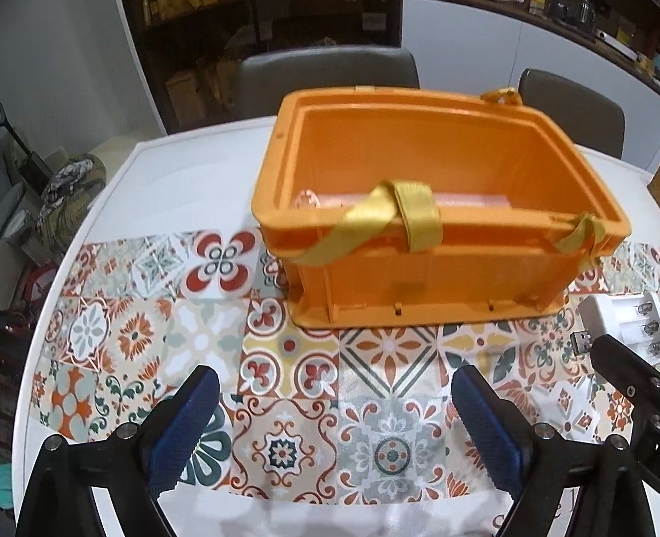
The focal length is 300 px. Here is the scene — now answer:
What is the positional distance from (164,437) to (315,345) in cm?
20.9

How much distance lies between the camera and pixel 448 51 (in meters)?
0.683

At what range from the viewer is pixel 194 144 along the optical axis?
1.665ft

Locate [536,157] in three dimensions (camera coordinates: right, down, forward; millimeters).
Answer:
(233, -130, 268)

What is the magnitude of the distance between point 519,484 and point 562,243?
16.9 cm

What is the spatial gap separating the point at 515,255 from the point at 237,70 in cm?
60.0

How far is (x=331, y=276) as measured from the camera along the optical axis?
8.65 inches

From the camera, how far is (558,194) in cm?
23.9

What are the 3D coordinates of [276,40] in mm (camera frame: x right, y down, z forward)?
(-216, -906, 937)

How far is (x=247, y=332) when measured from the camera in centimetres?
28.1

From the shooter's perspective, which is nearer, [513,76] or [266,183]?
[266,183]

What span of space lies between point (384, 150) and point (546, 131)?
19.2 cm

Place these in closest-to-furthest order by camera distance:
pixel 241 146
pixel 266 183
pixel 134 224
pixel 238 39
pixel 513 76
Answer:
pixel 266 183 < pixel 134 224 < pixel 241 146 < pixel 513 76 < pixel 238 39

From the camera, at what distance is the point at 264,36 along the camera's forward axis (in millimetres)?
971

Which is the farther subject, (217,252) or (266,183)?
(217,252)

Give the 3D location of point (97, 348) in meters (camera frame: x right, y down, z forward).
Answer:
(-0.283, 0.091, 0.277)

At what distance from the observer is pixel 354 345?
0.882 ft

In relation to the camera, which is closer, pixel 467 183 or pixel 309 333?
pixel 309 333

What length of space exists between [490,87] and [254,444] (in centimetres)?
109.8

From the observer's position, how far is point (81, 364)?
0.264 metres

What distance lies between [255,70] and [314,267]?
1.724 feet

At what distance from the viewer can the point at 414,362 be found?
25.5 cm

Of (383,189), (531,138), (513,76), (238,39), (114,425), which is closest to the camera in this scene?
(383,189)
